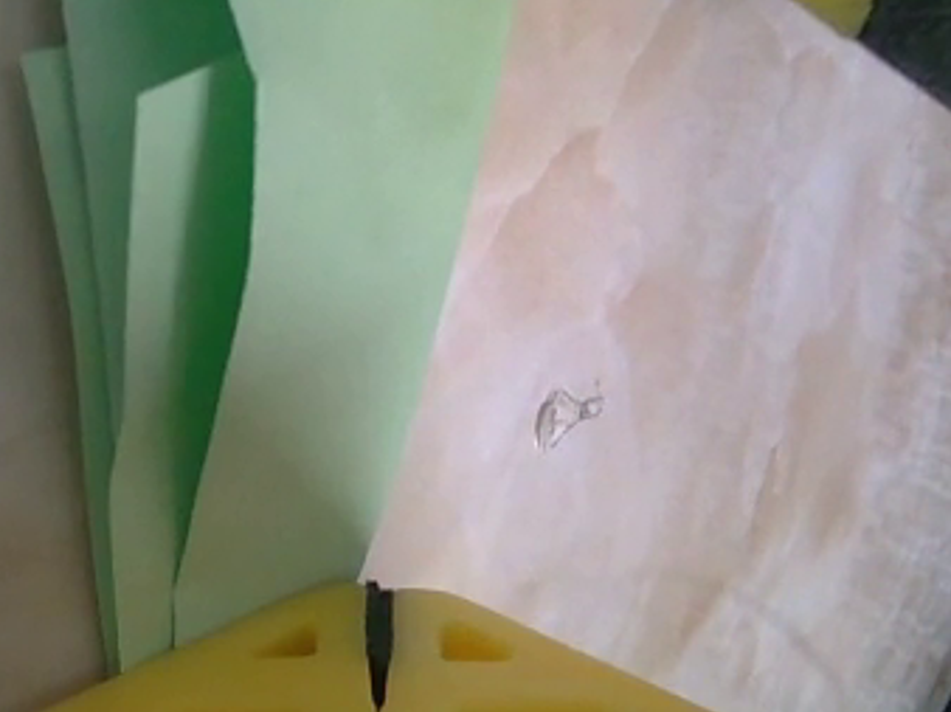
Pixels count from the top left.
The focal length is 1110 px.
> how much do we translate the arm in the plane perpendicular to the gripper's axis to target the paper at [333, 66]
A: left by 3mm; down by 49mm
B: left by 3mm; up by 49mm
B: left by 3mm; up by 49mm
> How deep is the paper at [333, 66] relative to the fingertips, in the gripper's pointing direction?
6mm
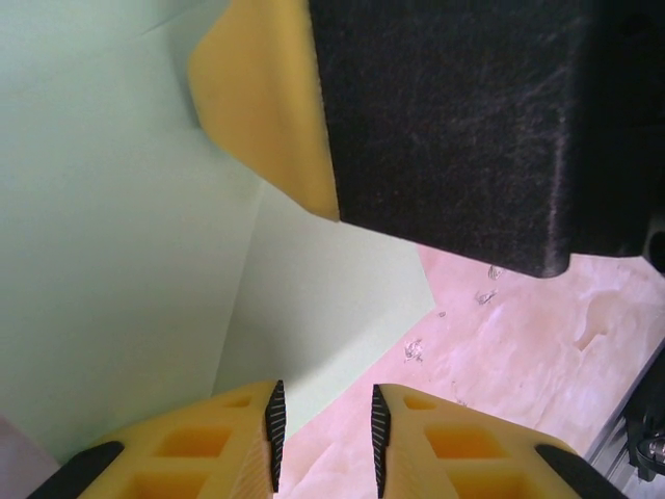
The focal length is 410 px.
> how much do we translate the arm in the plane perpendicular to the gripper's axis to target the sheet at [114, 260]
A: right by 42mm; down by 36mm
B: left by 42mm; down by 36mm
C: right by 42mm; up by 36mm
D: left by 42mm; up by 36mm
D: left by 42mm; up by 36mm
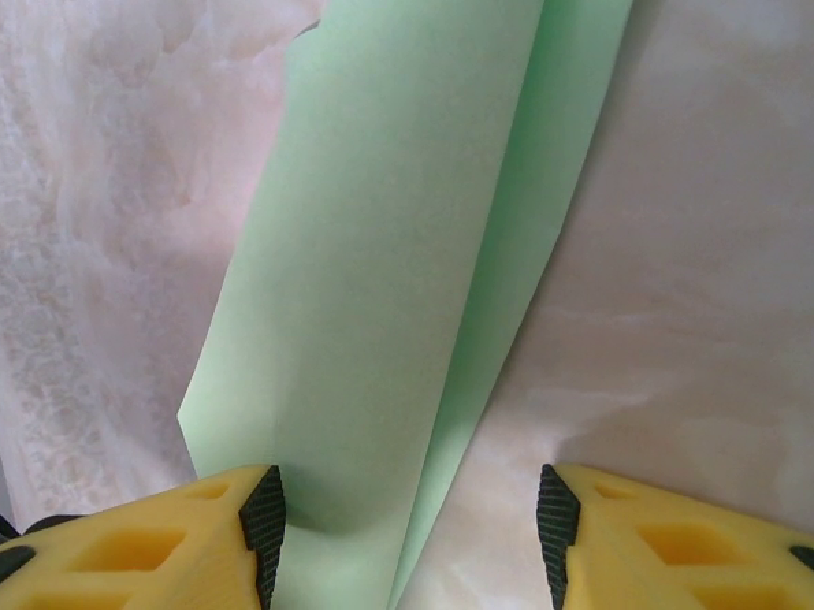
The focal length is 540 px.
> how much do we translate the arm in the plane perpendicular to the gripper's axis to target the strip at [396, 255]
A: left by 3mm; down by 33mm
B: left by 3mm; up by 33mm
B: left by 3mm; up by 33mm
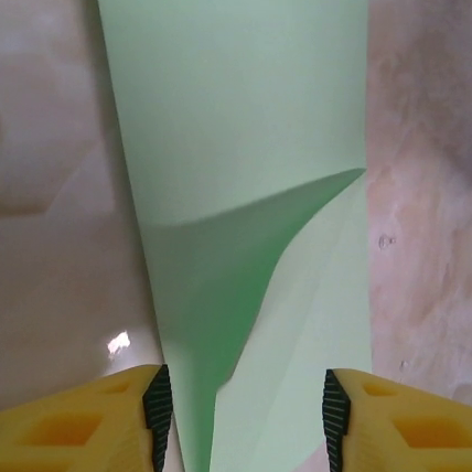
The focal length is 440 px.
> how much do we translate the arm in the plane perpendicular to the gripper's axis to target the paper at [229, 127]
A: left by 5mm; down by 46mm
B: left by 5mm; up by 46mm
B: left by 5mm; up by 46mm
